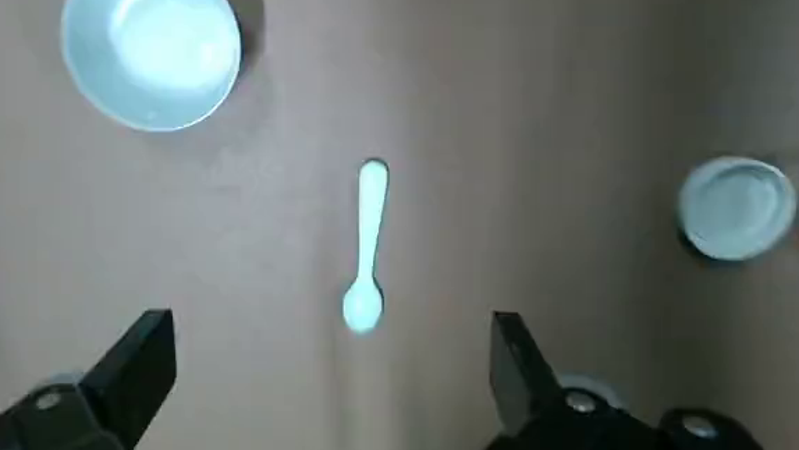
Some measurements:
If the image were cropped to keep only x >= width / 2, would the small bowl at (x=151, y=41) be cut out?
yes
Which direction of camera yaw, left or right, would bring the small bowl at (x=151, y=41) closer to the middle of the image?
left
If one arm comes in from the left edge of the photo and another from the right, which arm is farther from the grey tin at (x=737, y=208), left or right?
left
